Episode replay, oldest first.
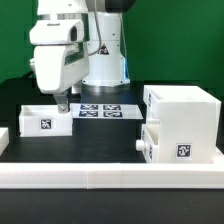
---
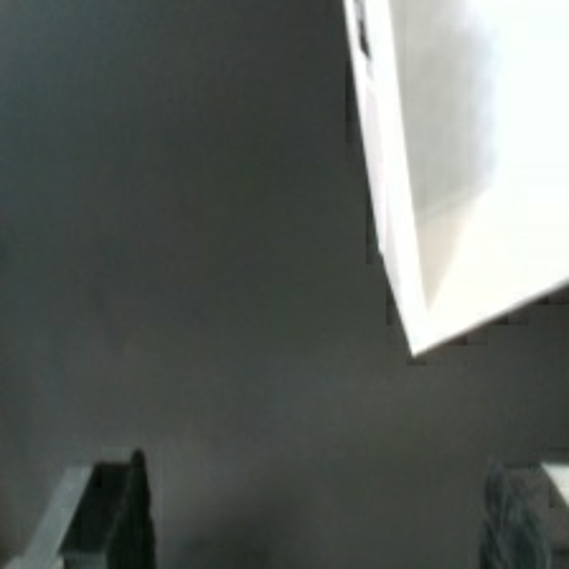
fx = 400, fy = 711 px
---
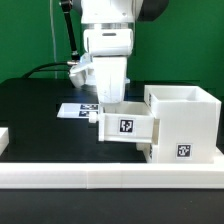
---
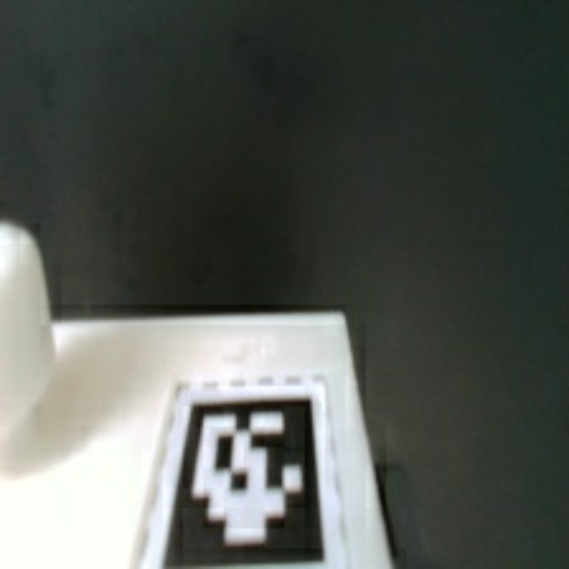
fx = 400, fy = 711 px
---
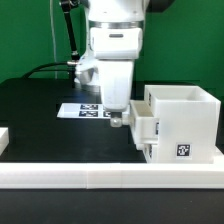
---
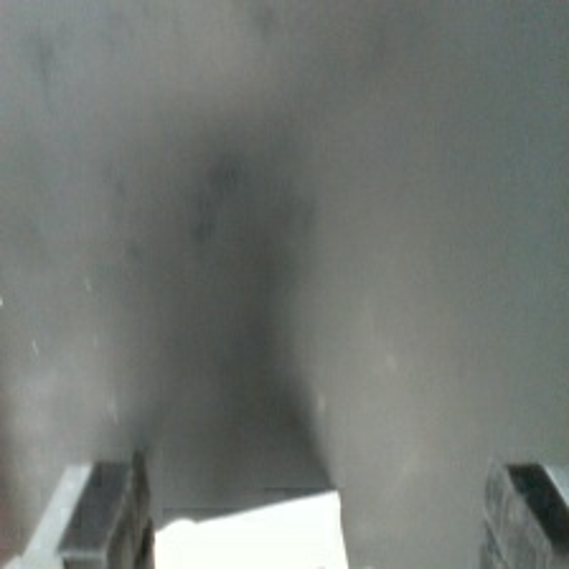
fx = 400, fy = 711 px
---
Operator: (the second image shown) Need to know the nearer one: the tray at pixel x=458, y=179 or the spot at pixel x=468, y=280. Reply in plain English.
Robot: Weighing the tray at pixel x=458, y=179 against the spot at pixel x=468, y=280 for camera distance, the nearer is the spot at pixel x=468, y=280.
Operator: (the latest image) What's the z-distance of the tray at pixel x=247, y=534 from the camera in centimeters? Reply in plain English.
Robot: The tray at pixel x=247, y=534 appears at a camera distance of 16.2 centimeters.
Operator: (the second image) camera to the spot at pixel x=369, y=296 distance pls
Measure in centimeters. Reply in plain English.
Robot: Judging by eye, the spot at pixel x=369, y=296 is 14.7 centimeters from the camera.
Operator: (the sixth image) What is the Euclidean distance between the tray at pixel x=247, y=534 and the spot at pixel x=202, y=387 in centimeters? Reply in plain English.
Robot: Straight-line distance, the tray at pixel x=247, y=534 to the spot at pixel x=202, y=387: 4.1 centimeters.
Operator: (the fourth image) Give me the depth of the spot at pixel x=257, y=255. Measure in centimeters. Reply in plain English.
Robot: The spot at pixel x=257, y=255 appears at a camera distance of 13.2 centimeters.
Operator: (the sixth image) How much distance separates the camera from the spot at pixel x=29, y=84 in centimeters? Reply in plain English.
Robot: From where the picture was taken, the spot at pixel x=29, y=84 is about 12.2 centimeters away.
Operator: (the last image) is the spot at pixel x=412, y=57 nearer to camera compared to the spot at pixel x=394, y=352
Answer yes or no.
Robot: Yes
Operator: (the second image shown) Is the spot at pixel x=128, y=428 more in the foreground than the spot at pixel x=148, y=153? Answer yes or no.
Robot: No
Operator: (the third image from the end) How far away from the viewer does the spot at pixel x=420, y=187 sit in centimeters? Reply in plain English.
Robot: From the lens, the spot at pixel x=420, y=187 is about 12.7 centimeters away.
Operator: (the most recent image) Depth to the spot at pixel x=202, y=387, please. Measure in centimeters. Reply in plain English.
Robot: The spot at pixel x=202, y=387 is at a depth of 14.7 centimeters.
